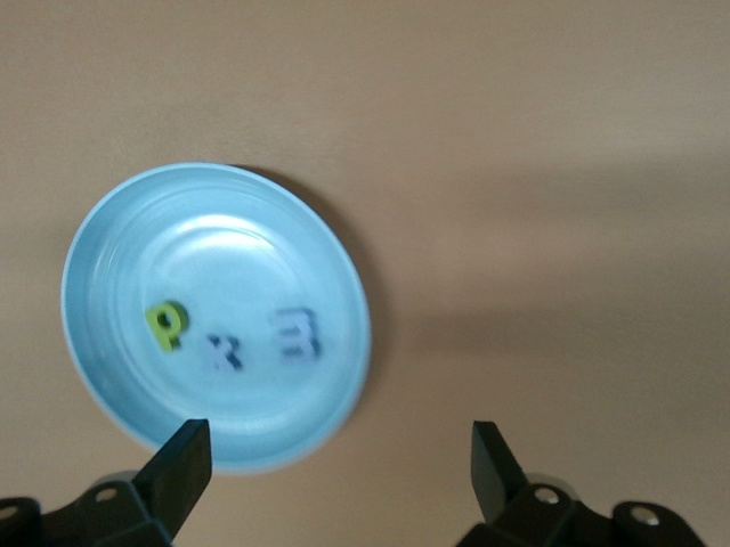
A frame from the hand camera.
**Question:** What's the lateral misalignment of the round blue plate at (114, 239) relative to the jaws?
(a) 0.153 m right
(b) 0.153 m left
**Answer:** b

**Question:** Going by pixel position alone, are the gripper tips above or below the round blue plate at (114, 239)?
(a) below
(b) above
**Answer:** a

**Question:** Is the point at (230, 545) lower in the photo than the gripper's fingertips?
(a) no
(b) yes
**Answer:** b

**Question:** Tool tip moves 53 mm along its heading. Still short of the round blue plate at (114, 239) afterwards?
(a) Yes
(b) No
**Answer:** a

